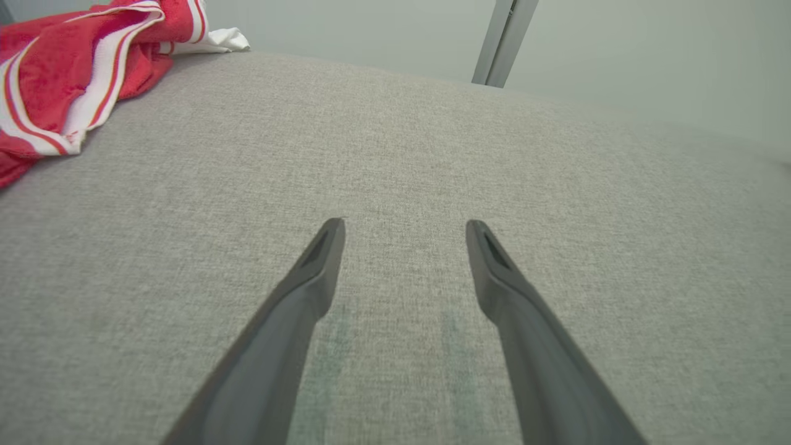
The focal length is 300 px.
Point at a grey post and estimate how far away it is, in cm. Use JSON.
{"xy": [504, 40], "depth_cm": 60.5}
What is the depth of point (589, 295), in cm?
15.5
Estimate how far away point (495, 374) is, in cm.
12.4
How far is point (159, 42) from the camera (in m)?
0.260
